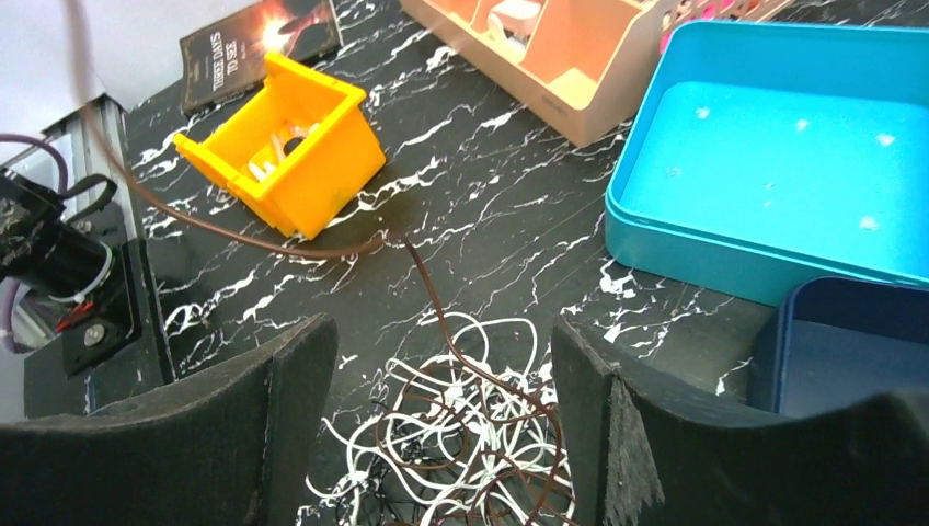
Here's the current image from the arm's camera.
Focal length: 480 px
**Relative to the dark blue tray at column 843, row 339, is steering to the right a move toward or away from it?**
toward

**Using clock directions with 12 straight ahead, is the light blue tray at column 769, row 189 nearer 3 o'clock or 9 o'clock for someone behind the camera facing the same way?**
3 o'clock

